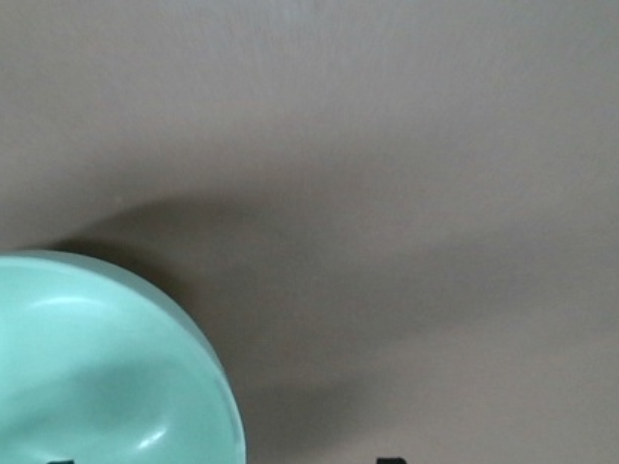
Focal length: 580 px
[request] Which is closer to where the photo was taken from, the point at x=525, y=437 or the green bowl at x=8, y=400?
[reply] the green bowl at x=8, y=400
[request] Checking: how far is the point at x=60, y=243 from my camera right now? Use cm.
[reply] 20.6 cm
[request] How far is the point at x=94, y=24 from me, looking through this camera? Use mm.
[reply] 189 mm
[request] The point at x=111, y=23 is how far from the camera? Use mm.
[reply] 189 mm
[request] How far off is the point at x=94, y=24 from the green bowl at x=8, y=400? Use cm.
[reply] 14.3 cm
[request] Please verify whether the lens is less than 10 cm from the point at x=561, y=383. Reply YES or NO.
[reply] NO
